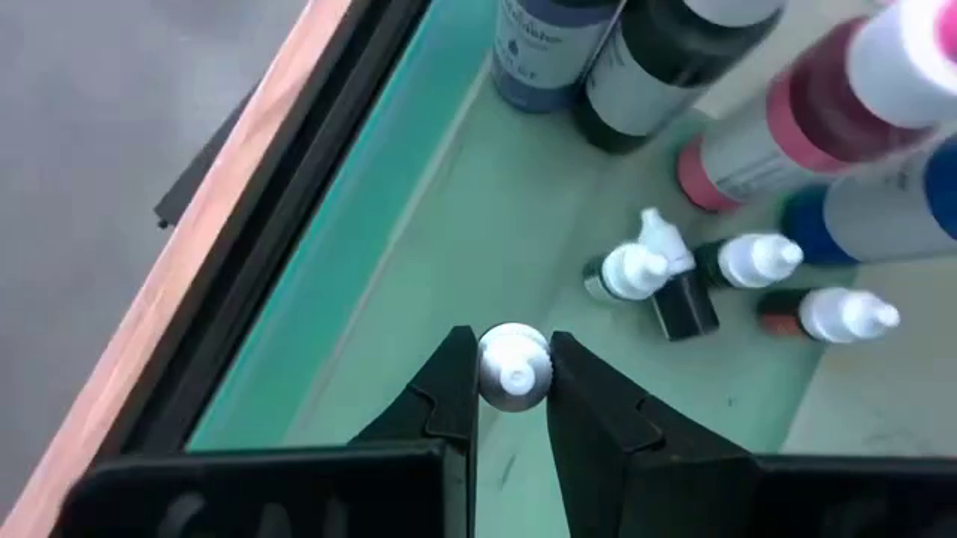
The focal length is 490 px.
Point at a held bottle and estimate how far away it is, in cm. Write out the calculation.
Pixel: (513, 378)
Edges: (479, 367), (551, 367)
Size in pixels = 551 - 479 = 72 px
True size ≈ 1.3 cm
Distance from the camera = focal length × true size / size in pixels = 490 × 1.3 / 72 = 8.8 cm
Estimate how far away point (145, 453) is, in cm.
16.3
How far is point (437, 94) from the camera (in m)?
0.19
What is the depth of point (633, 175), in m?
0.19
